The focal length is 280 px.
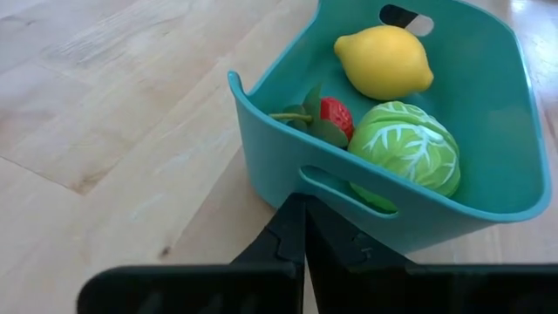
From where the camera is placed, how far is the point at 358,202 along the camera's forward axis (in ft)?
0.30

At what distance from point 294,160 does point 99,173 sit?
0.10 m

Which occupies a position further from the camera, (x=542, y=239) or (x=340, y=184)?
(x=542, y=239)

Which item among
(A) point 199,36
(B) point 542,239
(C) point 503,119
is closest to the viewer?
(C) point 503,119

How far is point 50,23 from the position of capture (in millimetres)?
201

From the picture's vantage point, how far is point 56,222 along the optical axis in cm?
11.7

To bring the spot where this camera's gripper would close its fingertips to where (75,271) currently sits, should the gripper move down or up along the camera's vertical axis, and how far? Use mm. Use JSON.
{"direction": "down", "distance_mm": 24}

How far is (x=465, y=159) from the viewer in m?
0.13

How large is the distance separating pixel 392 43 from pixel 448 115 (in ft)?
0.17

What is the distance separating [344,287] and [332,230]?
0.055 feet

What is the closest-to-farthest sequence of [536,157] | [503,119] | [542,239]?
[536,157] < [503,119] < [542,239]

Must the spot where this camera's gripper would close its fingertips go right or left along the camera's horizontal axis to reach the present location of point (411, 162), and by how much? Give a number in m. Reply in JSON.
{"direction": "right", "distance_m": 0.042}

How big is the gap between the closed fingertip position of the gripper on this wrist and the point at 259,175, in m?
0.02

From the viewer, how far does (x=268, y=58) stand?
8.54 inches

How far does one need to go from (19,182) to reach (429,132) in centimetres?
18.3

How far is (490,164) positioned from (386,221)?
57 millimetres

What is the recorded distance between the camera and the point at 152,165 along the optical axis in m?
0.14

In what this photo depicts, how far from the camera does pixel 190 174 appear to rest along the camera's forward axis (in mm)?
142

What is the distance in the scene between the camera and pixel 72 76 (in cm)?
17.2

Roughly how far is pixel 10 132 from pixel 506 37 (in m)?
0.25

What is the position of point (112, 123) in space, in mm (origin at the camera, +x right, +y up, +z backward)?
(-93, 20, -154)

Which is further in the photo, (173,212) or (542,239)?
(542,239)

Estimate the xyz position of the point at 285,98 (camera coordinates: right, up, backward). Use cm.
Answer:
(0.2, 3.4, -15.6)

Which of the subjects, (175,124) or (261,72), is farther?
(261,72)

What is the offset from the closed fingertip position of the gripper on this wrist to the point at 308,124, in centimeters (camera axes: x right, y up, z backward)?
(0.3, 3.6, -2.5)

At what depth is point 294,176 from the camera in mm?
96

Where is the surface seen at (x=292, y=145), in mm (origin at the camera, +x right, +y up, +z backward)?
(3, 4, -84)
